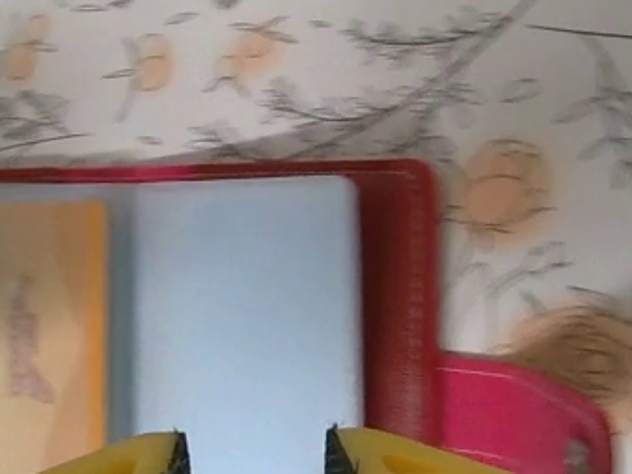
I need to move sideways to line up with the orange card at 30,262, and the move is 6 cm to the left.
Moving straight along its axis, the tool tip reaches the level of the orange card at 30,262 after 10 cm.
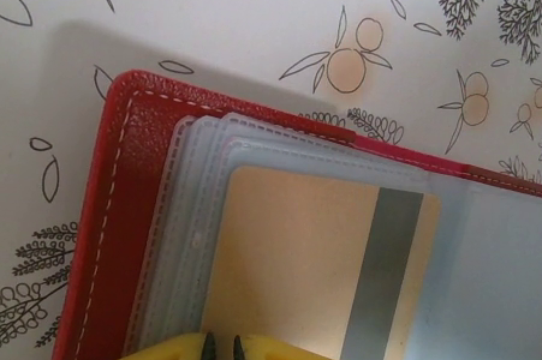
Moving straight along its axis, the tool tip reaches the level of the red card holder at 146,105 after 1 cm.
